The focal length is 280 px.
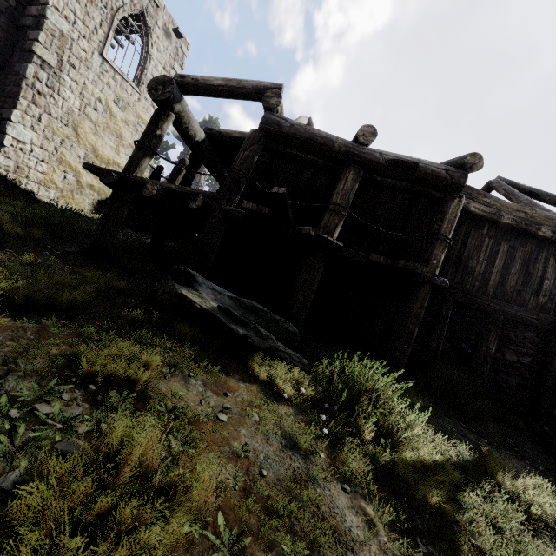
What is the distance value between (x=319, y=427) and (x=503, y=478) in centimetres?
256

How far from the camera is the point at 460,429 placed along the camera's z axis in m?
5.24

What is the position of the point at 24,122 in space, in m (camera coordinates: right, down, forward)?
(-8.68, -5.34, 9.52)

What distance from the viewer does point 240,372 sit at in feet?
12.7

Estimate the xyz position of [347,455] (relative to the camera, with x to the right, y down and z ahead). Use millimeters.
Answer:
(730, 1855, 2902)

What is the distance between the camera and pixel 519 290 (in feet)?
26.2

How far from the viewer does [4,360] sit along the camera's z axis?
2.37 metres

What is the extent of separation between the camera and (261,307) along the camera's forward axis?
5387mm

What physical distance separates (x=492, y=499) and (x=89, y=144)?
15.8m

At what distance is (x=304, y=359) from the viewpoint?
4.87 meters

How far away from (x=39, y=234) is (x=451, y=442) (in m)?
8.38

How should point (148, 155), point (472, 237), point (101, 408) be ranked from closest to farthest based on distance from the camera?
1. point (101, 408)
2. point (148, 155)
3. point (472, 237)

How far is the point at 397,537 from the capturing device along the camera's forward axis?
218 centimetres

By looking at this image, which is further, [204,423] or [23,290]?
[23,290]

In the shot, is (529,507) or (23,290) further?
(529,507)

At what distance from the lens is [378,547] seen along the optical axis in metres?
2.14

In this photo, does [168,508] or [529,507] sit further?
[529,507]

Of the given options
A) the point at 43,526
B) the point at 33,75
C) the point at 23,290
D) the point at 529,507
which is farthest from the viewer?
the point at 33,75

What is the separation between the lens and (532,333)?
25.9ft

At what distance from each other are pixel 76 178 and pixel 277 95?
1000cm

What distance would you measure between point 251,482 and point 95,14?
16045mm

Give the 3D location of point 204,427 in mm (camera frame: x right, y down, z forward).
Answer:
(-681, 1391, 2580)

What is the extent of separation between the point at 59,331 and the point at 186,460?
206cm
